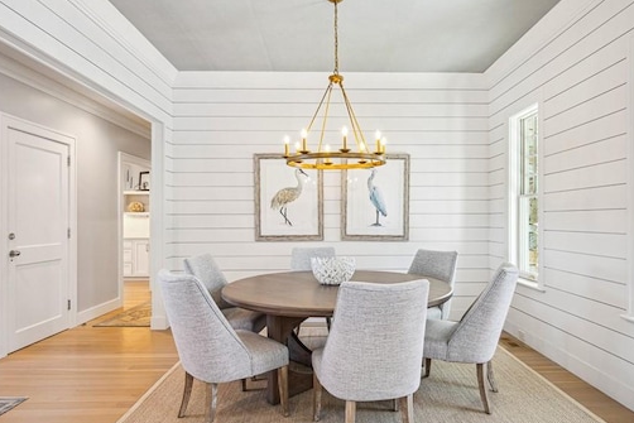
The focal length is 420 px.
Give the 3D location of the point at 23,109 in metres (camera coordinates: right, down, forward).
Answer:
(-2.72, -0.95, 4.05)

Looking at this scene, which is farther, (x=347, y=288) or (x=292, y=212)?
(x=292, y=212)

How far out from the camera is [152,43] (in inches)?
155

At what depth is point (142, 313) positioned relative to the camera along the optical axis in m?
5.22

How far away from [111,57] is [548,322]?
411cm

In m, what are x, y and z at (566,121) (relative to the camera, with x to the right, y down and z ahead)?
(1.90, -0.68, 3.11)

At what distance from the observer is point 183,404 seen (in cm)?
255

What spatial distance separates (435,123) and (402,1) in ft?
5.94

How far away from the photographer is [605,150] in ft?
8.74

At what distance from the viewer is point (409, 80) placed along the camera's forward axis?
461 centimetres

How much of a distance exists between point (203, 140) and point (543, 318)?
3763 millimetres

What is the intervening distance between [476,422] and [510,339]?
1.80 metres

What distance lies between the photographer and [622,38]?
2503mm

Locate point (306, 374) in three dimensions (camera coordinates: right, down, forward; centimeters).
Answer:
(-7, 112, 293)

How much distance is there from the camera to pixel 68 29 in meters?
2.83

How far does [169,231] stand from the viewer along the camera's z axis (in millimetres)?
4593

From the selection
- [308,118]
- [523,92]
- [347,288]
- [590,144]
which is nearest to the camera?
[347,288]

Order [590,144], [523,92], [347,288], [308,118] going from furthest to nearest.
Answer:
[308,118] → [523,92] → [590,144] → [347,288]

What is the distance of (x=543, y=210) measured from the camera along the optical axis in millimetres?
3451

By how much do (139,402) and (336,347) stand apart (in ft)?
5.13

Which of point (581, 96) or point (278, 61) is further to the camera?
point (278, 61)

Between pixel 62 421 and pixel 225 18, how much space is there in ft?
9.79
